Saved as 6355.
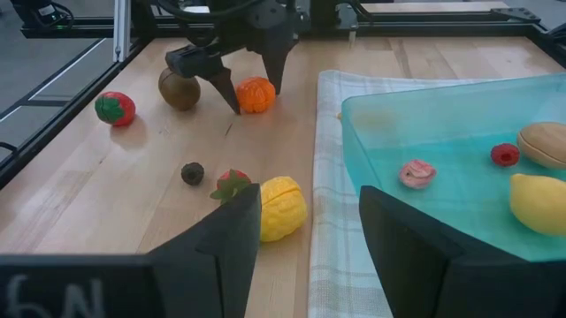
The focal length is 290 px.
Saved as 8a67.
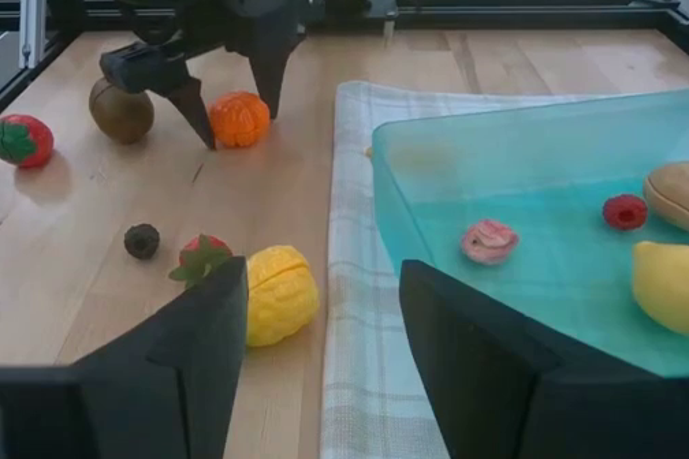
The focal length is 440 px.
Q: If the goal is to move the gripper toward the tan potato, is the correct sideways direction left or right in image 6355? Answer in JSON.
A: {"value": "right"}
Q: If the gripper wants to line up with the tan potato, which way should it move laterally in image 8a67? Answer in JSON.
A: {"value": "right"}
